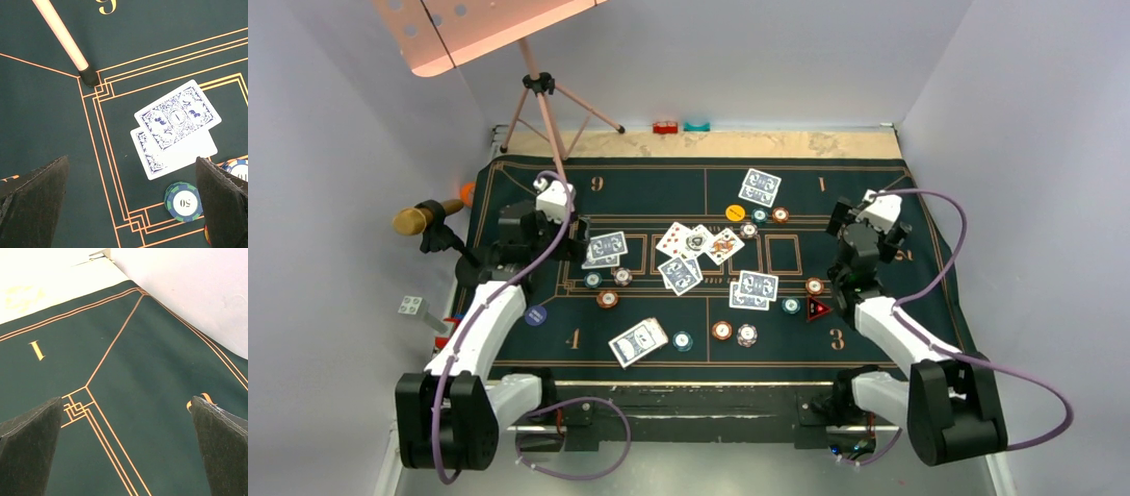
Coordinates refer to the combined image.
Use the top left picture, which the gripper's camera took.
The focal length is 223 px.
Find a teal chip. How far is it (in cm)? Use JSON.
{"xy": [184, 202], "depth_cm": 24.1}
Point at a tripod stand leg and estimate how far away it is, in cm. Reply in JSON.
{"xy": [63, 39], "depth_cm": 22.9}
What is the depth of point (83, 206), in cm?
25.9
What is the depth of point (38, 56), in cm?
29.4
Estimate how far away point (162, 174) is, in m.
0.26
